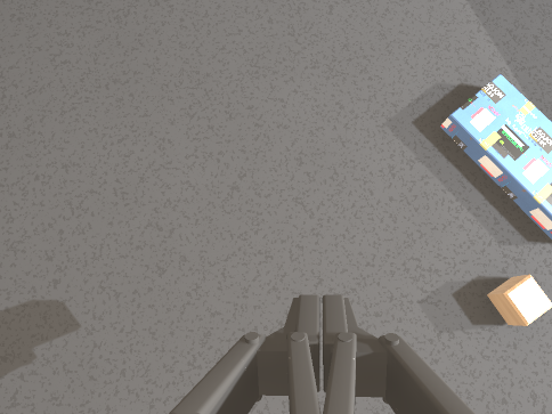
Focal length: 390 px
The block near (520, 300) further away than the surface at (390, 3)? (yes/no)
no

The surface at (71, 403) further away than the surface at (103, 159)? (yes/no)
no

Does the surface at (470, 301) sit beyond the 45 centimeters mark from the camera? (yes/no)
no

